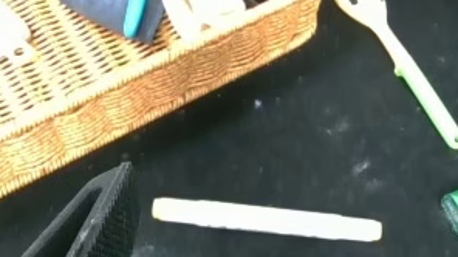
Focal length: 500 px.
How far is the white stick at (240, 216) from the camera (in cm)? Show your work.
Real span ≈ 15.4 cm
Edge pixels: (152, 208), (381, 231)
Span in pixels = √((381 − 152)² + (231 − 208)²) = 230 px
Depth = focal length × real span / span in pixels = 500 × 15.4 / 230 = 33.5 cm
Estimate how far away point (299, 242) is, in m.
0.341
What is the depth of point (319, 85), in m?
0.387
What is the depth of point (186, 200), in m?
0.341
